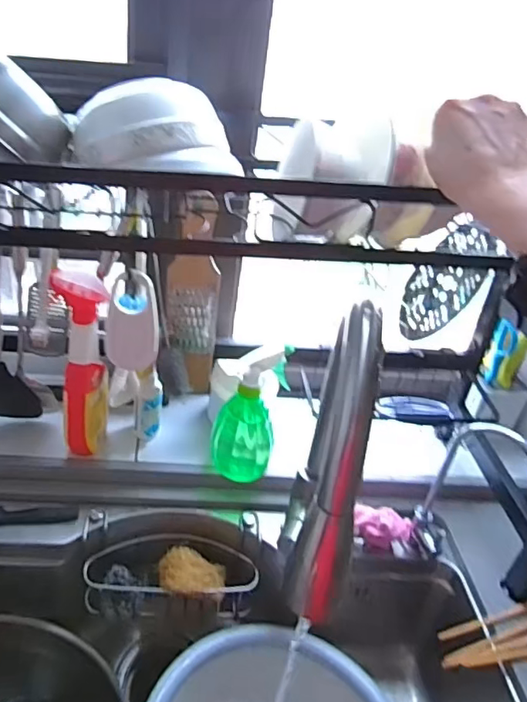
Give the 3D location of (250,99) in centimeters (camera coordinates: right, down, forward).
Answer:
(-1.9, -31.8, 64.9)

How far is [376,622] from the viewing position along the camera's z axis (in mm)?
902

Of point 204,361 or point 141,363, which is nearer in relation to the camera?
point 141,363

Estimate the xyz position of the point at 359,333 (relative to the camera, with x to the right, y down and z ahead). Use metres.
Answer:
(0.072, -0.017, 0.438)

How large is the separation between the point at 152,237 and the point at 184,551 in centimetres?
41.9

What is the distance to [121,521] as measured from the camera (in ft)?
2.47

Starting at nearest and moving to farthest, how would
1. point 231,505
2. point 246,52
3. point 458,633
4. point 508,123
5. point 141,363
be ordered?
point 508,123
point 141,363
point 246,52
point 458,633
point 231,505

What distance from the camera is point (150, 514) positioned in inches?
30.12

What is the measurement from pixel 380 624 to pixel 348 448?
0.60 m

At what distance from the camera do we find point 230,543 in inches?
30.92

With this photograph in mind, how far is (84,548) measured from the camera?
72.5 centimetres

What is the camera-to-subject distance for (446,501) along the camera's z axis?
882 millimetres

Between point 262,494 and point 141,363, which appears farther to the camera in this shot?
point 262,494

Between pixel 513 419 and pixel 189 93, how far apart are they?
684 millimetres

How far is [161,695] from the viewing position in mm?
682

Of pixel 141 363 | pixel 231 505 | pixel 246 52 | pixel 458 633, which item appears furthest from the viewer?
pixel 231 505

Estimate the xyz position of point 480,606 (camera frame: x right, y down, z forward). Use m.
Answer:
(0.261, 0.311, 0.753)

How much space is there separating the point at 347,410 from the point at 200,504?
448 millimetres

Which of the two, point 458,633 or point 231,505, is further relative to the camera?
point 231,505

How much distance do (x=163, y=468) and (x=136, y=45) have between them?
0.57m

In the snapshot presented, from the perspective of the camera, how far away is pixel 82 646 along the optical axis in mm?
730

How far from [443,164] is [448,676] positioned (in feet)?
2.36

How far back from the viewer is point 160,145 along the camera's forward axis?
0.42 meters
